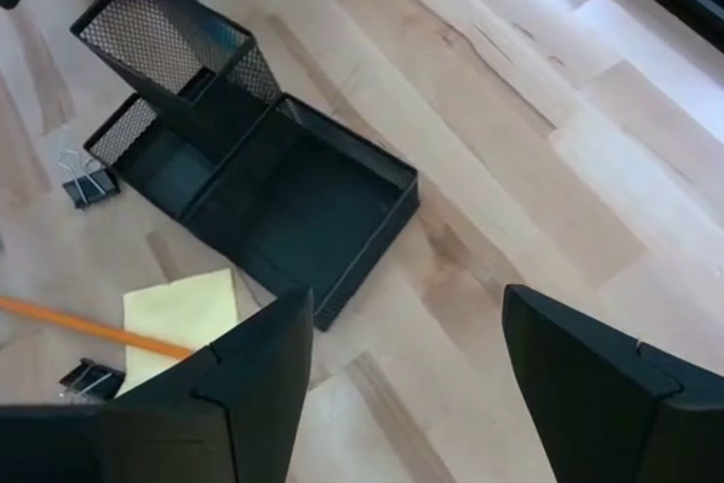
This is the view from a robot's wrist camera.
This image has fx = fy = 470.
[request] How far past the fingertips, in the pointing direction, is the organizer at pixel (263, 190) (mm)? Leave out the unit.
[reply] 218
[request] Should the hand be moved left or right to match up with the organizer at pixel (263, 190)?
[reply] left
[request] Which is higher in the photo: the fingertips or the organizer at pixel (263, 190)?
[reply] the organizer at pixel (263, 190)
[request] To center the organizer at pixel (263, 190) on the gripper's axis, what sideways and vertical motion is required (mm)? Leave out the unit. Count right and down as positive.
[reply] [-88, 33]
